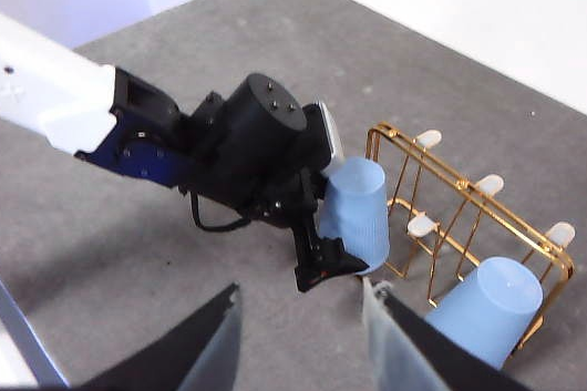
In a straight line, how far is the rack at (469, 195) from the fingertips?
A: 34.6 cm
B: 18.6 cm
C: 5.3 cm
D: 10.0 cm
A
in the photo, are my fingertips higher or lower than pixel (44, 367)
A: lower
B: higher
B
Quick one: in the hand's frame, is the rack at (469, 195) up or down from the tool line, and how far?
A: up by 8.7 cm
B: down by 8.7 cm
B
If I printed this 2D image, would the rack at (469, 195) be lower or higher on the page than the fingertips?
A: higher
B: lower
A
